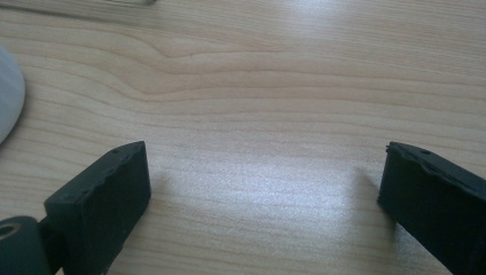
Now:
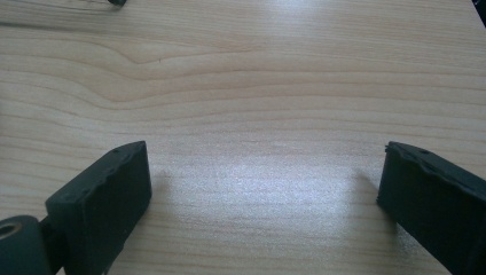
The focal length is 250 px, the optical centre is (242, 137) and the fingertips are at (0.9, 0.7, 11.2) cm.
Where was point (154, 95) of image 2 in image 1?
[184, 90]
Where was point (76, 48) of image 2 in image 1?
[110, 39]
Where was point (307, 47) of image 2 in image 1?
[339, 51]
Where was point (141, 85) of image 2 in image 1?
[172, 79]
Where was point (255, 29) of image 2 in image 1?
[287, 29]
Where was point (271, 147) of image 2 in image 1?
[299, 149]
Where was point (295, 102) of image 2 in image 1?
[324, 106]
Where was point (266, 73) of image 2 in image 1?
[296, 75]
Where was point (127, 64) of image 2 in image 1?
[159, 58]
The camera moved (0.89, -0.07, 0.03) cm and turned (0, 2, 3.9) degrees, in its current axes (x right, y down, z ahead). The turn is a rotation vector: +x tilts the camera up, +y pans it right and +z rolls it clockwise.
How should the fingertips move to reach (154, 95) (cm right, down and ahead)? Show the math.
Same point in image 1: (184, 90)
Lens distortion: small
With the camera's turn undone = (184, 90) rotated by (0, -2, -3.9) degrees = (172, 94)
Shift in x = 172 - 154 = 18 px
Pixels from centre = 172 - 242 = -70 px
Depth = (focal length * move right - pixels from centre * move ahead) / shift = (250 * 0.89 - (-70) * 0.03) / 18 = (222.5 - (-2.1)) / 18 = 224.6 / 18 = 12.5 cm
Right of the camera = (x - centre x) * depth / focal length = (154 - 242) * 12.5 / 250 = -4.4 cm
Down from the camera = (y - centre y) * depth / focal length = (95 - 137) * 12.5 / 250 = -2.1 cm
From the fingertips = (right, down, depth) - fingertips = (-4.4, -2.1, 12.5) - (0.9, 0.7, 11.2) = (-5.3, -2.8, 1.3) cm
Between the fingers? no
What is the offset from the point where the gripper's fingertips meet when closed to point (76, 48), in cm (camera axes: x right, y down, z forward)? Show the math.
Same point in image 1: (110, 39)
Lens distortion: small
With the camera's turn undone = (110, 39) rotated by (0, -2, -3.9) degrees = (92, 47)
Shift in x = 92 - 76 = 16 px
Pixels from centre = 92 - 242 = -150 px
Depth = (focal length * move right - pixels from centre * move ahead) / shift = (250 * 0.89 - (-150) * 0.03) / 16 = (222.5 - (-4.5)) / 16 = 227 / 16 = 14.2 cm
Right of the camera ~ -9.6 cm
Down from the camera ~ -5.1 cm
From the fingertips = (right, down, depth) - fingertips = (-9.6, -5.1, 14.2) - (0.9, 0.7, 11.2) = (-10.5, -5.8, 3.0) cm
Between the fingers? no
